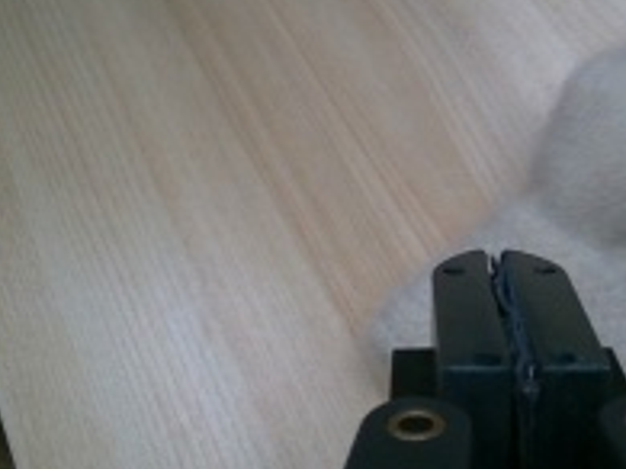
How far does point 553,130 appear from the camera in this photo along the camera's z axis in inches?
6.10

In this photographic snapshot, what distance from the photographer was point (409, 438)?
6.5 centimetres

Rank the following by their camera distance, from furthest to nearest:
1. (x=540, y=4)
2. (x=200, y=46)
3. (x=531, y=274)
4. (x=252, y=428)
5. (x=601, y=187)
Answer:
1. (x=200, y=46)
2. (x=540, y=4)
3. (x=252, y=428)
4. (x=601, y=187)
5. (x=531, y=274)

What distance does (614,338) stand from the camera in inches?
5.03

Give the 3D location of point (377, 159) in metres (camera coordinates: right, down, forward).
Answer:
(0.018, -0.020, 0.188)

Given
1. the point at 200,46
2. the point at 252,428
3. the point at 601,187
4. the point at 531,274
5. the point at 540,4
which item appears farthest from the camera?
the point at 200,46

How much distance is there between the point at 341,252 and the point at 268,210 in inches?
0.95

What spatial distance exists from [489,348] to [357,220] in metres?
0.106

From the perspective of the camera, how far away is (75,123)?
0.712ft

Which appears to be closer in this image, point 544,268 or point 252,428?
point 544,268

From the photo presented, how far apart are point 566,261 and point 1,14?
197mm

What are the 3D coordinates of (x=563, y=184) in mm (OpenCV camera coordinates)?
(55, -11, 148)

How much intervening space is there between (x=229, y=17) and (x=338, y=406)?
126 mm

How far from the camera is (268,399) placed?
0.166 metres

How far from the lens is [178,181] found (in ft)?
0.656

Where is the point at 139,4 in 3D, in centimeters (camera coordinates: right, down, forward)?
(-5.3, -7.1, 23.3)

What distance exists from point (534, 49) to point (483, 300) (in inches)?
4.92

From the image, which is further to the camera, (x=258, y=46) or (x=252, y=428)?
(x=258, y=46)

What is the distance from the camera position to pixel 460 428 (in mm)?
65

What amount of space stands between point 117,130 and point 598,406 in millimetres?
173

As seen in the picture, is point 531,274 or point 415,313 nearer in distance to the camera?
point 531,274

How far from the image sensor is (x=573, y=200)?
146 mm

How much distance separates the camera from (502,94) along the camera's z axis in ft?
0.615
